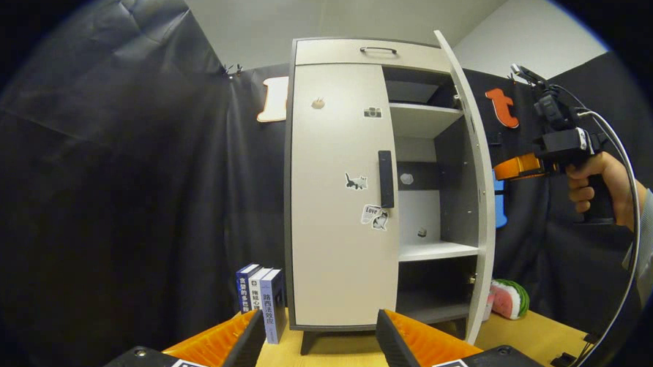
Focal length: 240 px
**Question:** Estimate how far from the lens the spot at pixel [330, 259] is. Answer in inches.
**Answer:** 19.4 in

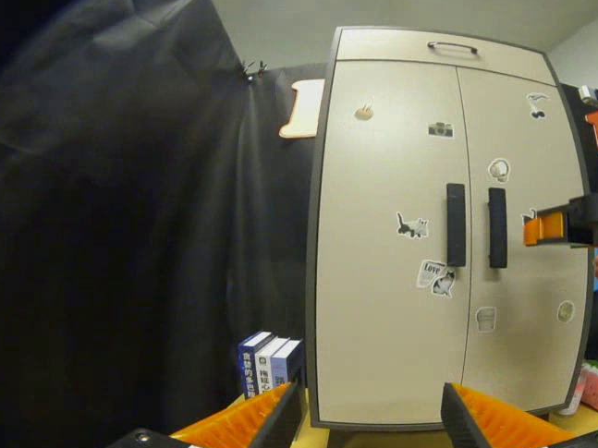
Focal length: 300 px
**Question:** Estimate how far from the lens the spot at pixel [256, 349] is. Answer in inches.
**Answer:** 22.0 in

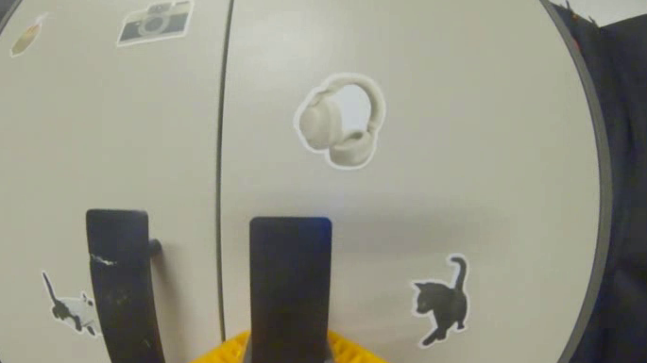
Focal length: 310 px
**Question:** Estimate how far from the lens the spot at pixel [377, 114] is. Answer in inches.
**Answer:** 5.9 in

